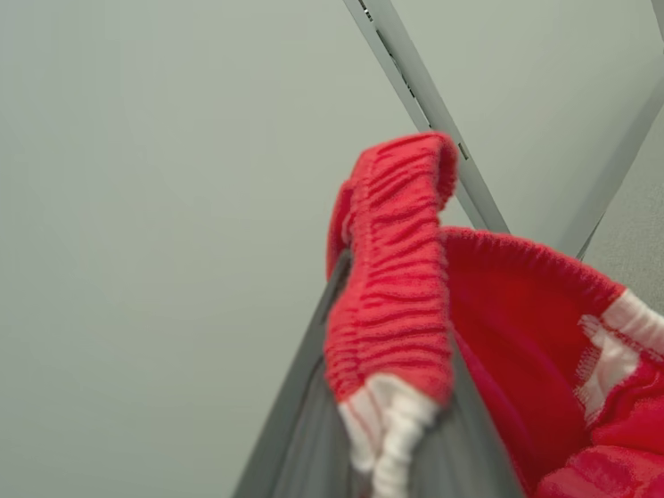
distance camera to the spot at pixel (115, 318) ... 19.1 in
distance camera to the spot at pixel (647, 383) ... 5.6 in
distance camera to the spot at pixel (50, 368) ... 18.0 in
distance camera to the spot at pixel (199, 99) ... 20.1 in
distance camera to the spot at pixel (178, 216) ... 20.1 in
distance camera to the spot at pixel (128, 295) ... 19.3 in
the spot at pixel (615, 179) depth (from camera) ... 38.0 in
